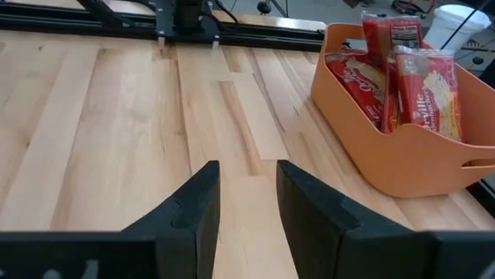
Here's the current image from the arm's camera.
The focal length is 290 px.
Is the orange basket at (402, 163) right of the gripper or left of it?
Easy: right.

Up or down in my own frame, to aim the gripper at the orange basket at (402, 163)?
Shift down.

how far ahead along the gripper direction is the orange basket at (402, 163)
About 18.7cm along the axis.

